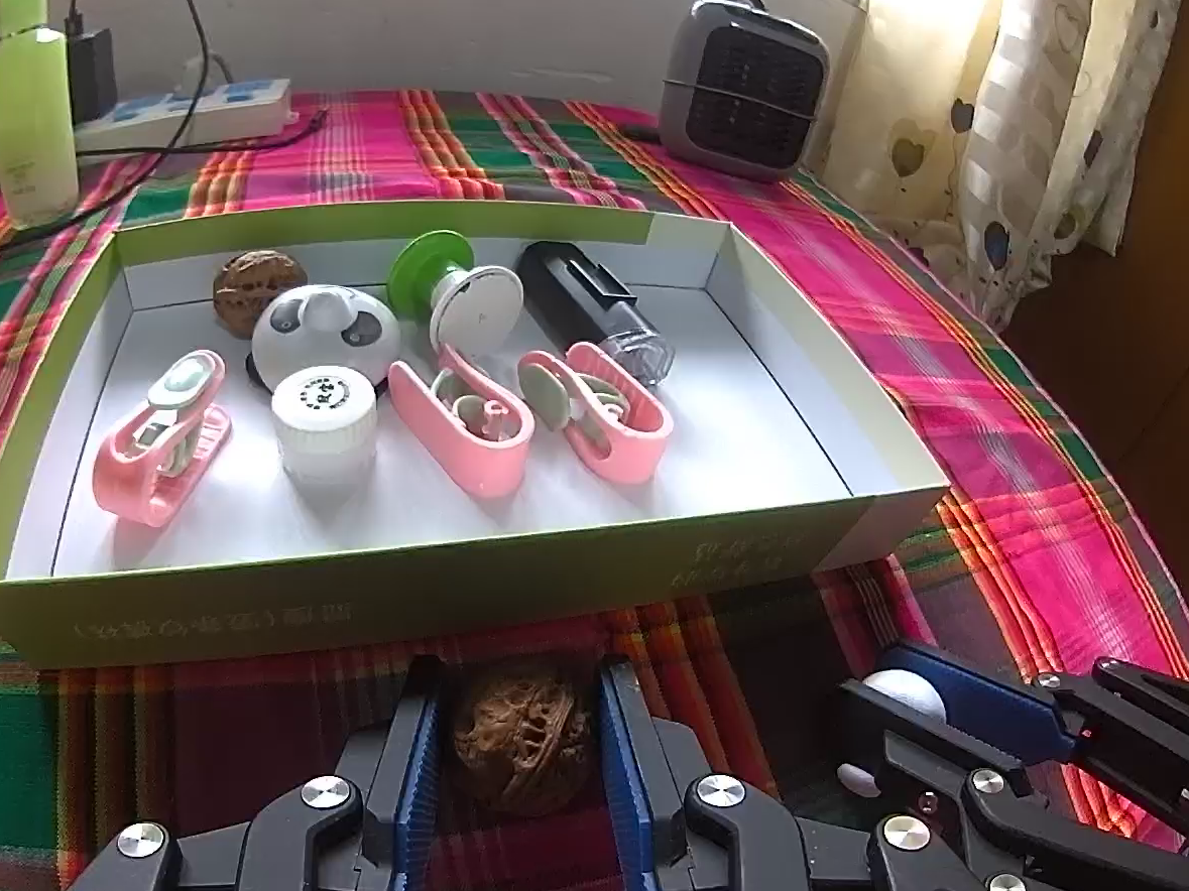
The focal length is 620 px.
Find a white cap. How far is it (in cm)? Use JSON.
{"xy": [324, 420], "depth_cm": 14.3}
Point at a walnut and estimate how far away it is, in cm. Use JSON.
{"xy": [522, 753], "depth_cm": 9.9}
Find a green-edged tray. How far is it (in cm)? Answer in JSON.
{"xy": [420, 597], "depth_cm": 11.6}
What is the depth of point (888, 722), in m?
0.11
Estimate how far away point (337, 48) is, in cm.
43.1
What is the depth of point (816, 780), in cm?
12.5
